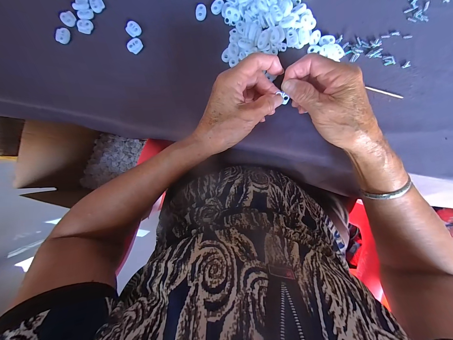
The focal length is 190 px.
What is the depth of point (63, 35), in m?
0.285
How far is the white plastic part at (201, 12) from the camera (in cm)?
28.5
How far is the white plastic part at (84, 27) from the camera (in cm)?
28.7
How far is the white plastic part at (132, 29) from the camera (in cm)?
28.7
